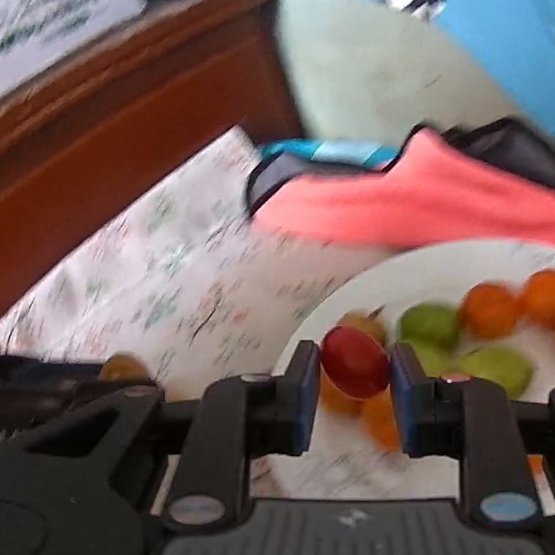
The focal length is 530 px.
Q: What's the grasp width for the red cherry tomato @ (352, 359)?
A: 16 millimetres, roughly.
Q: I'm wondering how far the flowery cloth @ (222, 292) is from the white plate @ (345, 465).
A: About 182 millimetres, straight-line.
Q: Compute the depth of the white plate @ (345, 465) in camera coordinates.
A: The white plate @ (345, 465) sits about 233 millimetres away.
Q: Quick one: depth of the flowery cloth @ (222, 292)?
A: Roughly 376 millimetres.
